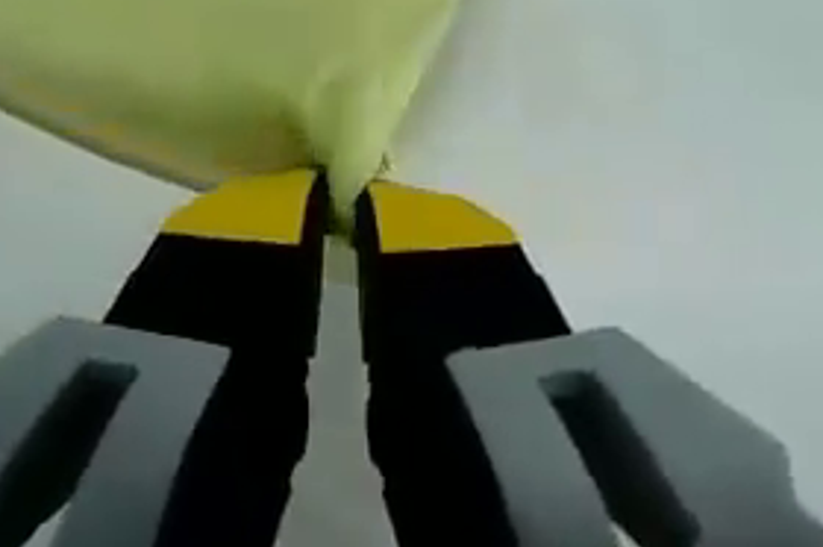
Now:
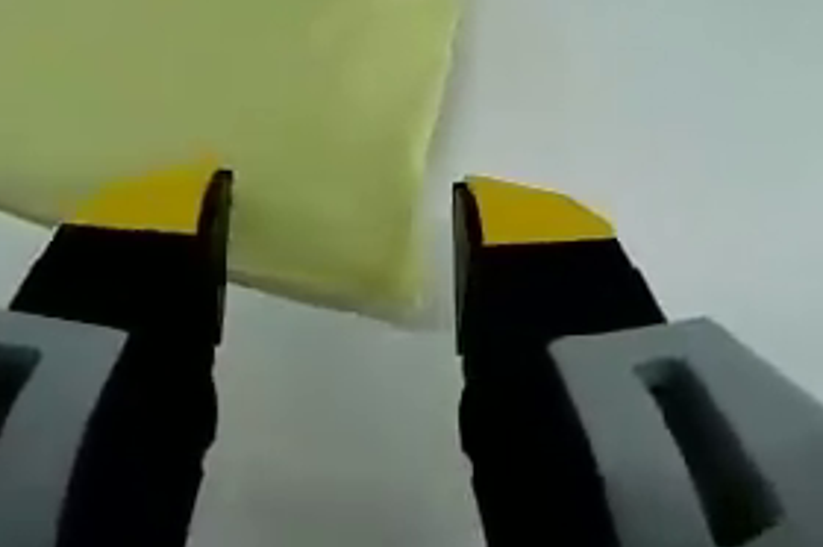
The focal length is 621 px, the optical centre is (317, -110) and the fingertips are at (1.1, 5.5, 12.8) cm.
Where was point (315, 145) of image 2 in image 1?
[307, 72]
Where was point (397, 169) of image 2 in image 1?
[384, 109]
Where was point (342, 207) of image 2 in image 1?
[322, 133]
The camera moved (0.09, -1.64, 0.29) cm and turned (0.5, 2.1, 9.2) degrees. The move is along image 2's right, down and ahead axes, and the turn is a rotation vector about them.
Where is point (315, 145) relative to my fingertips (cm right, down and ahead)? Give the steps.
Same point in image 1: (307, 72)
Lens distortion: too large to triangulate
Depth ≈ 14.8 cm
Right of the camera ≈ 0.0 cm
Down from the camera ≈ 6.5 cm
Offset = (right, down, depth) - fingertips = (0.0, 6.5, 14.8) - (1.1, 5.5, 12.8) = (-1.1, 1.0, 2.0) cm
Between the fingers? no
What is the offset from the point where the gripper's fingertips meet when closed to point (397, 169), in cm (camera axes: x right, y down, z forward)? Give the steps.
Same point in image 1: (384, 109)
Lens distortion: too large to triangulate
Depth ≈ 14.0 cm
Right of the camera ≈ 1.9 cm
Down from the camera ≈ 6.8 cm
Offset = (right, down, depth) - fingertips = (1.9, 6.8, 14.0) - (1.1, 5.5, 12.8) = (0.8, 1.3, 1.2) cm
Between the fingers? maybe
